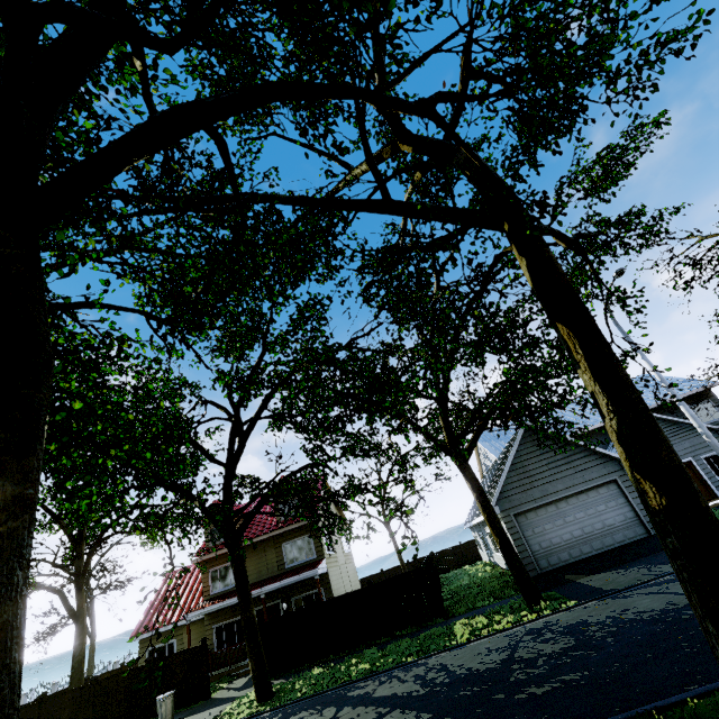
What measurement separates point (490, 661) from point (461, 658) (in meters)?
1.29

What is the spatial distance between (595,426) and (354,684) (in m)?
21.7

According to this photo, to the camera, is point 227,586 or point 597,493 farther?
point 227,586

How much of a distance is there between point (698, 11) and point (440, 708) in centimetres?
1638

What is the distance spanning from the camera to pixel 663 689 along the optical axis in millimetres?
5637

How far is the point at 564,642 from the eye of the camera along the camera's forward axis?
8781mm

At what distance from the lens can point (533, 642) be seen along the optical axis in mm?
9523

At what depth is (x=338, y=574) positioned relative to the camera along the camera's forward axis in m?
23.4

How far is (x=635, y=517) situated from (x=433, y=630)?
10135mm

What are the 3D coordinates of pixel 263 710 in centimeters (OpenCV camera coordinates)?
(-318, 1162, 1190)

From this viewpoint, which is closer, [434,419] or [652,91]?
[652,91]

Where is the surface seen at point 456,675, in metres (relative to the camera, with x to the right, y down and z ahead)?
(2.45, 7.96, 9.05)

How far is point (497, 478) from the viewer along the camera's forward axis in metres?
18.9

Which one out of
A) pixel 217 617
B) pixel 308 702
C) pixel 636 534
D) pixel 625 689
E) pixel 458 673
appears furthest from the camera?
pixel 217 617

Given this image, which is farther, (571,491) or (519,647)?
(571,491)

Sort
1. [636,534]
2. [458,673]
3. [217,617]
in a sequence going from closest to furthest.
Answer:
[458,673] < [636,534] < [217,617]

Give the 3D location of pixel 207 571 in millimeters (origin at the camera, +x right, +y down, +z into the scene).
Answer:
(-9680, 13466, 22859)

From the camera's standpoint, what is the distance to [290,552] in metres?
22.5

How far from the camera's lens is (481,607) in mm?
15062

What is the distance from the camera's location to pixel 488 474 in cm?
2830

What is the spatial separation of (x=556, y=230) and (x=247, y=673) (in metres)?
23.9

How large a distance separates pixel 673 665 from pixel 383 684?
24.5 feet

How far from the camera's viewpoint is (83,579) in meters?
22.0
